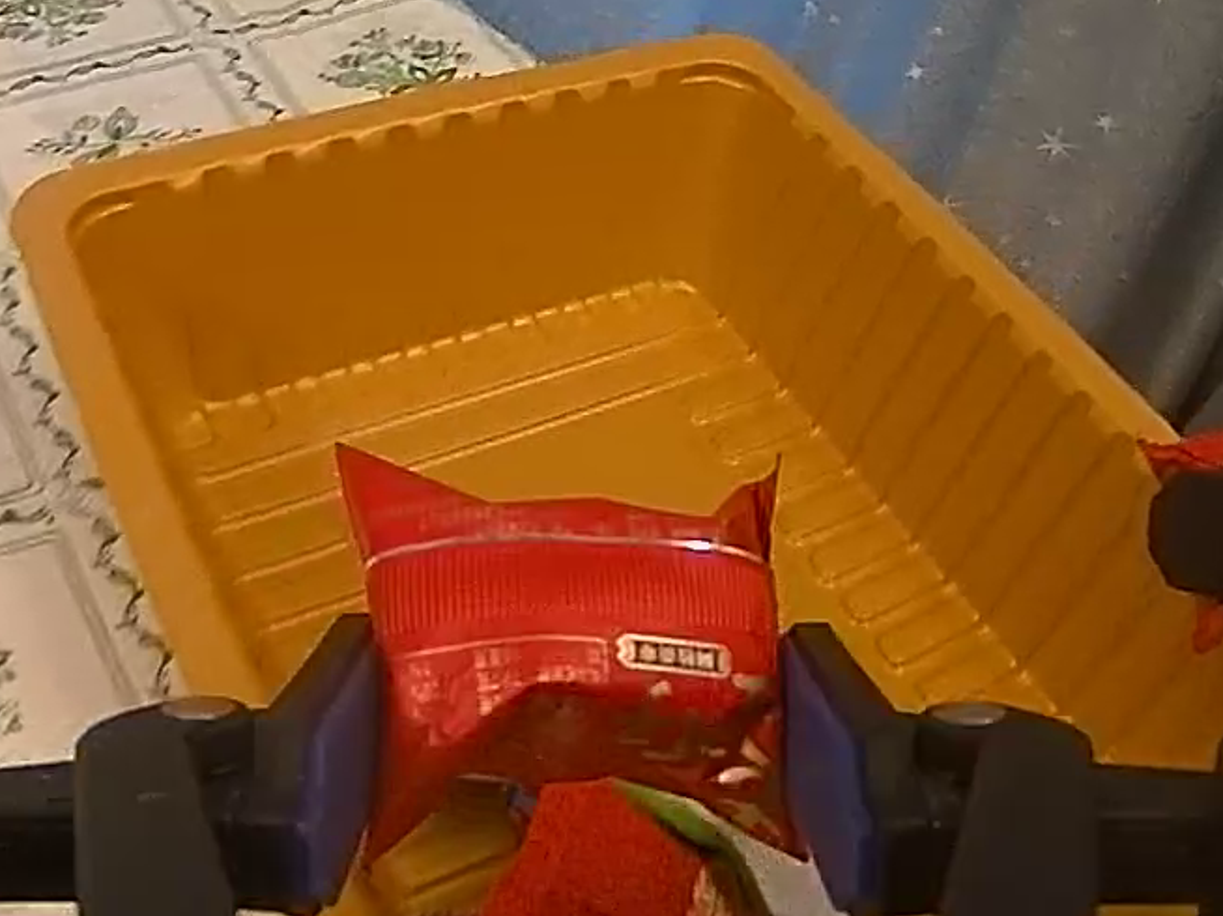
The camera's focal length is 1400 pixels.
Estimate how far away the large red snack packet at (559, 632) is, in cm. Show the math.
Physical span ≈ 4.2 cm
Edges: (377, 648), (779, 614)
Span in pixels = sqrt((779 - 377)^2 + (648 - 614)^2) = 403 px
Distance from the camera = focal length * physical span / span in pixels = 1400 * 4.2 / 403 = 14.6 cm
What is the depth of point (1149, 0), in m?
1.041
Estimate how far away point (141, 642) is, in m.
0.299
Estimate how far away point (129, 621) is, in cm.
30.3
